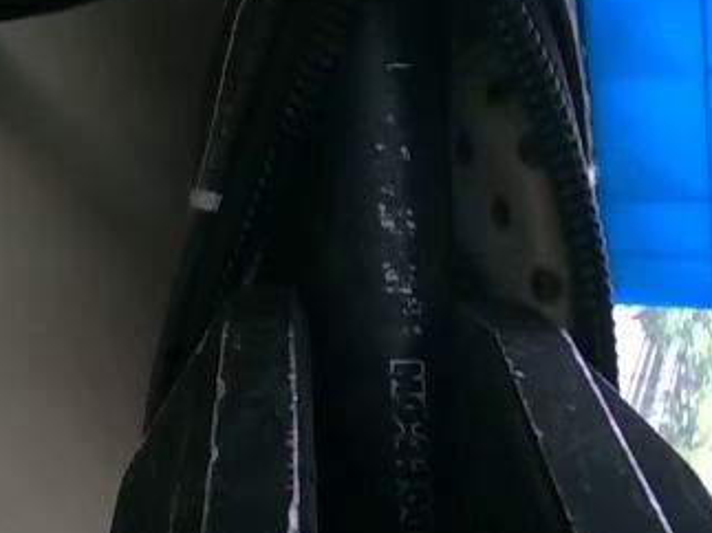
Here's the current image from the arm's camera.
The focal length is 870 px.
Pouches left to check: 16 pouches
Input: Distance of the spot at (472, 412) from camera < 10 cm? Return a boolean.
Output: true
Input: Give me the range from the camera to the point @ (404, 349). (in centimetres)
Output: ~8 cm
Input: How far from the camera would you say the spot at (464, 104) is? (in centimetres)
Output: ~10 cm
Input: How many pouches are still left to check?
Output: There are 16 pouches left to check.
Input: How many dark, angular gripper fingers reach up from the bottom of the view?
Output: Two
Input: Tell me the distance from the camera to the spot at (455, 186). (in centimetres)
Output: ~10 cm
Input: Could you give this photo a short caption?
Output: Black gripper by an open zipper
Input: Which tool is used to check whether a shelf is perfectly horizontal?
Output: A spirit level
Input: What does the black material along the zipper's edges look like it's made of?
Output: Fabric
